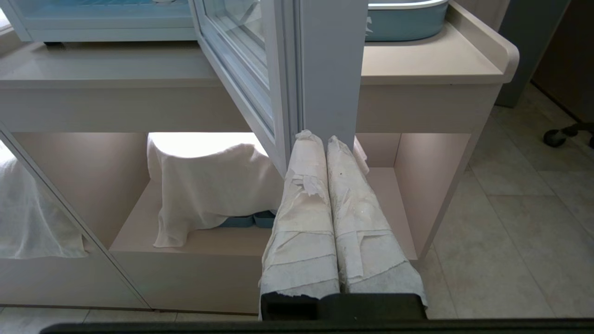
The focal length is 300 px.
For point (x=239, y=114) versus point (x=158, y=251), closer to the camera is point (x=239, y=114).
The real-world distance between point (x=288, y=83) and point (x=239, y=114) is approximately 13.4 inches.
In camera coordinates, point (x=107, y=311) has a depth of 42.2 inches.
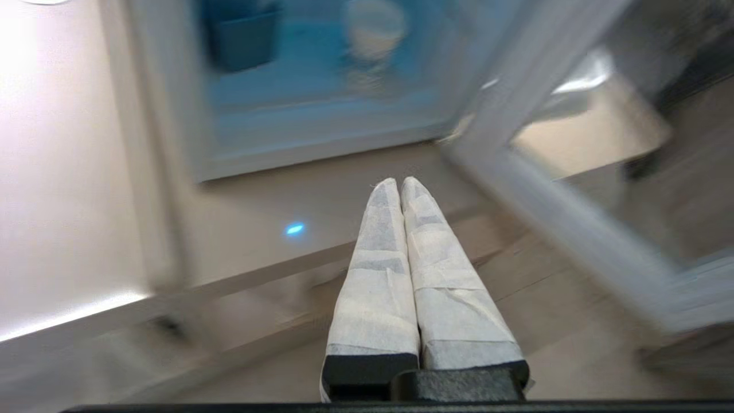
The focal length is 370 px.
For point (x=608, y=268) versus point (x=188, y=151), closer to the camera is point (x=188, y=151).
The real-world distance between point (x=608, y=268) and point (x=229, y=178) is approximately 19.9 inches.
In camera coordinates, point (x=70, y=24) has a depth of 21.1 inches.
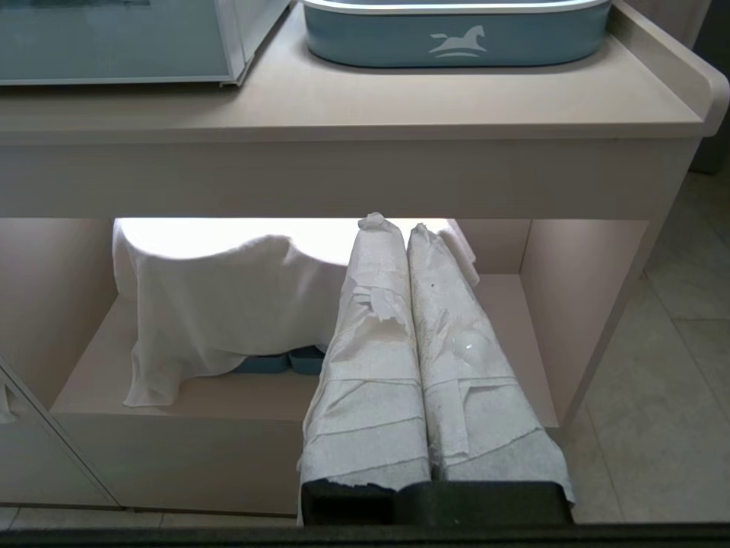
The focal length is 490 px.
For point (x=699, y=482) versus point (x=314, y=55), closer to the camera is point (x=314, y=55).
The real-world distance between point (x=145, y=121) and point (x=325, y=250) is approximately 11.6 inches.
In camera coordinates, point (x=721, y=364) has a depth of 50.8 inches.
